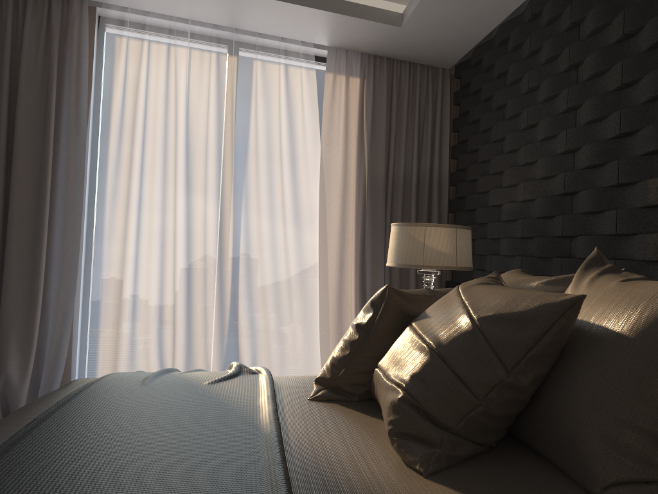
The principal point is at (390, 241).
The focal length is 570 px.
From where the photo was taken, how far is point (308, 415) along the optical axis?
1577mm

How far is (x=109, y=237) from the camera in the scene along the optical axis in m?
3.42

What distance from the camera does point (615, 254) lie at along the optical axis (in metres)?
2.29

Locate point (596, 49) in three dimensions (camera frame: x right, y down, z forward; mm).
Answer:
(906, -846, 2490)

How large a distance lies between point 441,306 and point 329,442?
44 cm

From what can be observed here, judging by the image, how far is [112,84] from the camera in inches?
135

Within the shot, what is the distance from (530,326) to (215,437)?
76 cm

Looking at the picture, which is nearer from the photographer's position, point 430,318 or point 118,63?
point 430,318

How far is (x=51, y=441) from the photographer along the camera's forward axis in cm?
126

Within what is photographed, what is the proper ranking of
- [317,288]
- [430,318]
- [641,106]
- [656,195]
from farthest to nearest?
1. [317,288]
2. [641,106]
3. [656,195]
4. [430,318]

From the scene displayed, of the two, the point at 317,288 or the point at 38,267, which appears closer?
the point at 38,267

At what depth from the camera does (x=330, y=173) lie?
3942 mm

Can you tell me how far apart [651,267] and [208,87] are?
2.86m

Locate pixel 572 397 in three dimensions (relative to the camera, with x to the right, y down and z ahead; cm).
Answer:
(39, 33, 121)

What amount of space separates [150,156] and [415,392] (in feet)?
9.34

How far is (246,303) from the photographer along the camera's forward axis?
3.79 m

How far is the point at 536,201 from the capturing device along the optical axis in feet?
9.60

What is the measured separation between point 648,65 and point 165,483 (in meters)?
2.09

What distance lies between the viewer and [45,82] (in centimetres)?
327

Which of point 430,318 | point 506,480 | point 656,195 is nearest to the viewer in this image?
point 506,480

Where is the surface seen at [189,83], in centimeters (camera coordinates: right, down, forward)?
(-128, -100, 359)

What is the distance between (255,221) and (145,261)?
2.35ft

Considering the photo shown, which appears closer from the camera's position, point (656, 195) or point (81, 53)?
point (656, 195)
